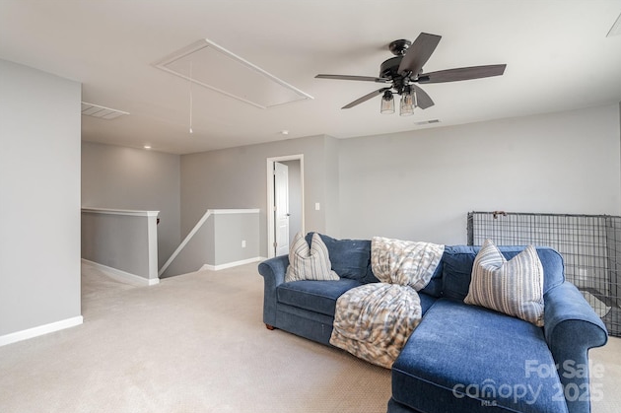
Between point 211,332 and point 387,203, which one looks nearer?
point 211,332

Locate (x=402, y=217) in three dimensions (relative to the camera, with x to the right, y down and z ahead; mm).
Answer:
(1579, 185, 5048)

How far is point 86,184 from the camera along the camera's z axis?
5.80 metres

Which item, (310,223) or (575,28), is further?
(310,223)

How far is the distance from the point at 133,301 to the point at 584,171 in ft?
19.1

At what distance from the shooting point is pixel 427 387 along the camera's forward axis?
1.29 m

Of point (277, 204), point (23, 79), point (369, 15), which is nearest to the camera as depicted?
point (369, 15)

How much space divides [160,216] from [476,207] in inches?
261

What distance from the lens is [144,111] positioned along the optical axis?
3.91m

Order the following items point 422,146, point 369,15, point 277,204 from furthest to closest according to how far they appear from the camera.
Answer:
1. point 277,204
2. point 422,146
3. point 369,15

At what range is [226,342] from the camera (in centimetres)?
248

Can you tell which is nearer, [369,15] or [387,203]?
[369,15]

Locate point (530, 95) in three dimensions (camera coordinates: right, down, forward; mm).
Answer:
(2466, -1246, 3302)

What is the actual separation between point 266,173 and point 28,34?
4021 mm

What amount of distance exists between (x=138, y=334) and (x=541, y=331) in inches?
120

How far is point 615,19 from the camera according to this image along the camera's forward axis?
6.38 feet

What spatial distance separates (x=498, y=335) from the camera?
1.60 m

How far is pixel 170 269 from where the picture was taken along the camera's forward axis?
232 inches

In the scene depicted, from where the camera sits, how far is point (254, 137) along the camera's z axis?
549 cm

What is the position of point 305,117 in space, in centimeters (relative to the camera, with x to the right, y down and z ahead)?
(-8, -126, 419)

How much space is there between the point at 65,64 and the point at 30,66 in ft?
1.09

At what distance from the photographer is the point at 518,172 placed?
415 cm

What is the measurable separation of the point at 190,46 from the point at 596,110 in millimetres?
4713
